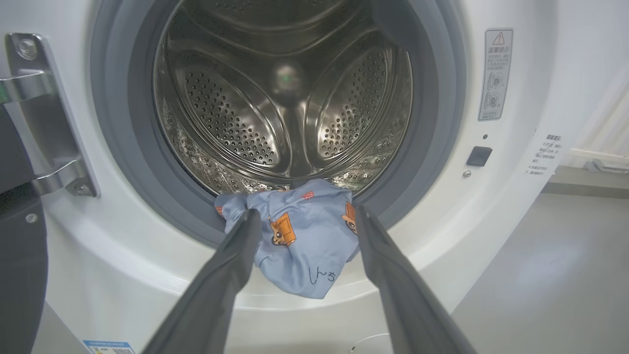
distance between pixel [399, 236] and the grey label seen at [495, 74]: 20.6 cm
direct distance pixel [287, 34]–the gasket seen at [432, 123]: 35.2 cm
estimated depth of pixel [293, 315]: 33.7 cm
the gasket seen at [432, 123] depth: 24.2 cm
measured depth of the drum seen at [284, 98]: 54.6 cm
